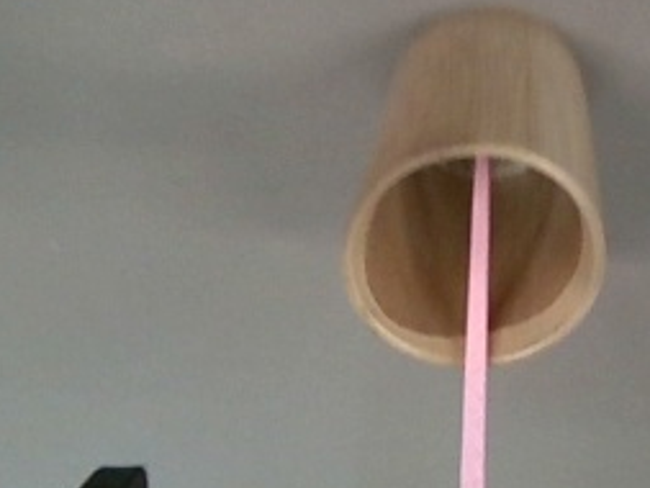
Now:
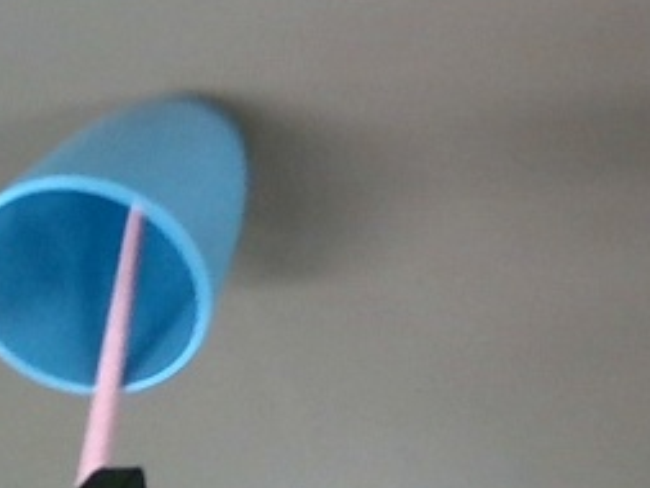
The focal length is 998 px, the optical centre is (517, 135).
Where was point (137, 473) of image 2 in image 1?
on the gripper
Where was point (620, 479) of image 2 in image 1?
out of view
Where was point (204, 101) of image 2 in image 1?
out of view
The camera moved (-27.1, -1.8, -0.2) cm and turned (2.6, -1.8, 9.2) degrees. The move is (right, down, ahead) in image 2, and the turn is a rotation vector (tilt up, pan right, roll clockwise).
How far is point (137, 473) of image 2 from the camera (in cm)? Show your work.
Match in image 1: it moves with the camera, so can't triangulate
Depth ≈ 14.7 cm
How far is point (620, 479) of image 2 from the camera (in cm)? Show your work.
Match in image 1: out of view, so can't triangulate
Depth ≈ 47.4 cm
